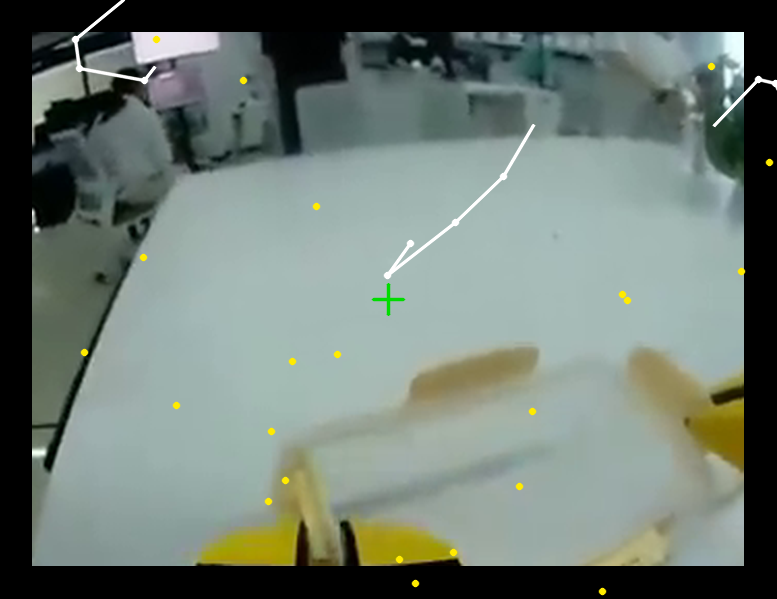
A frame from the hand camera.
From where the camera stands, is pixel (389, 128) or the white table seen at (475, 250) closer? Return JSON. {"result": "white table seen at (475, 250)"}
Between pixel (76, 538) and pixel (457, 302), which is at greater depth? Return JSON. {"result": "pixel (457, 302)"}
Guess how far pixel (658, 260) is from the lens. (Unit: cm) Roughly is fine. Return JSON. {"result_cm": 46}
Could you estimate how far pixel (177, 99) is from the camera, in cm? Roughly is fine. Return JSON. {"result_cm": 209}
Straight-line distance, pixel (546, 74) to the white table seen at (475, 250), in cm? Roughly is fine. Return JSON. {"result_cm": 402}
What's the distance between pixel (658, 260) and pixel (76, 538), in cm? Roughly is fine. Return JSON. {"result_cm": 60}
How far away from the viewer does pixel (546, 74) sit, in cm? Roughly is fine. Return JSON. {"result_cm": 362}
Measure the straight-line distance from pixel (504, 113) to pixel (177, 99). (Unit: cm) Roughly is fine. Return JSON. {"result_cm": 209}
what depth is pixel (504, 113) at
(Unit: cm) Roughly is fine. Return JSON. {"result_cm": 278}
